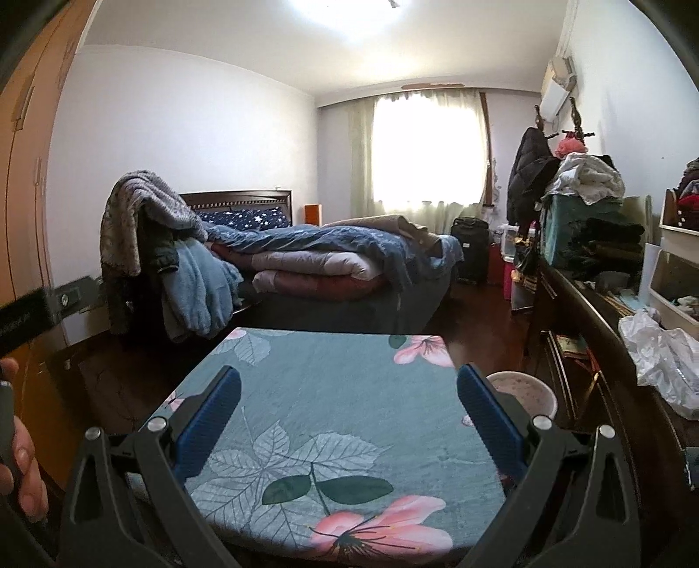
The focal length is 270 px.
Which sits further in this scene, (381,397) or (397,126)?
(397,126)

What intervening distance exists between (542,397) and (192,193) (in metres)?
2.79

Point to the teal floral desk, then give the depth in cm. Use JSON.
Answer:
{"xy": [350, 393], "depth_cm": 46.6}

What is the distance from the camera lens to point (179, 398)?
41.4 centimetres

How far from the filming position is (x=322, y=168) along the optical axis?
3655mm

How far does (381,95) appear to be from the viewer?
294.7 cm

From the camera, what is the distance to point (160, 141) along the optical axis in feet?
5.38

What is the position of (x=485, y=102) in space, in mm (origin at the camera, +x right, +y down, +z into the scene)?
(1664, -2314, 2396)

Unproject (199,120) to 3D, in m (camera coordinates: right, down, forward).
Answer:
(-1.466, -1.642, 1.912)

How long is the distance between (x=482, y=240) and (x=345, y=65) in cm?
259.9

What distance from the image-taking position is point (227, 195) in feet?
7.97

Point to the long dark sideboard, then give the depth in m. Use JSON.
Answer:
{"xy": [581, 306], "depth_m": 0.582}

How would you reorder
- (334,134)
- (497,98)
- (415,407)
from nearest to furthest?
1. (415,407)
2. (497,98)
3. (334,134)

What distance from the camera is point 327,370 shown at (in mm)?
541

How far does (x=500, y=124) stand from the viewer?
7.939ft

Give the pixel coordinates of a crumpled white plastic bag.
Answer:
(664,354)

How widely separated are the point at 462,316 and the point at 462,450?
1913 millimetres

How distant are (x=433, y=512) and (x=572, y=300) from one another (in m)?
0.82

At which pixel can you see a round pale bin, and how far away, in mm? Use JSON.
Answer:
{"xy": [522, 393], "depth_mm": 589}

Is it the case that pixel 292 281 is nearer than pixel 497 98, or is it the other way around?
pixel 292 281

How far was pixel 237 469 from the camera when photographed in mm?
287
